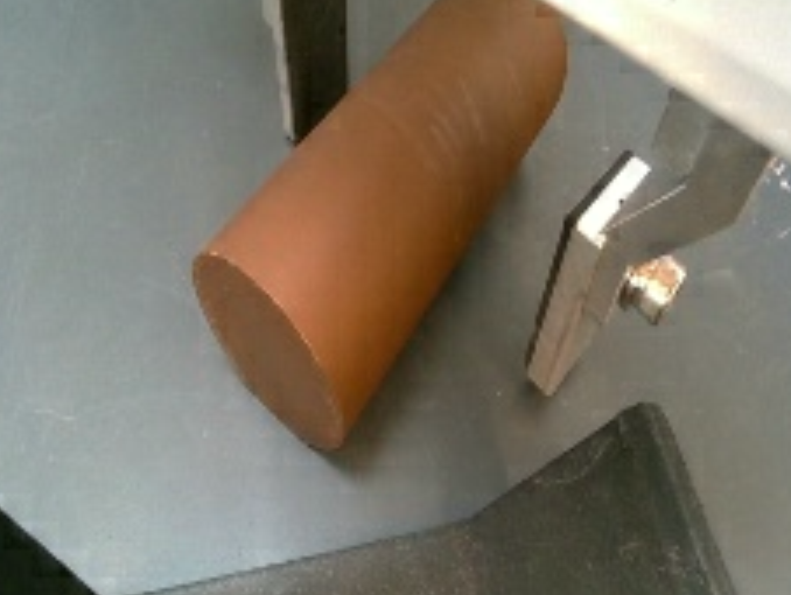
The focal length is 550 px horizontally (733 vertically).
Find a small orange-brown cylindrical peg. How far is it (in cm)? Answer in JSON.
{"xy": [327, 274], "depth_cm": 9.9}
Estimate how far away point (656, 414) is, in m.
0.090
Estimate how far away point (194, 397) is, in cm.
13.0
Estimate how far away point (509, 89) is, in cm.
13.0
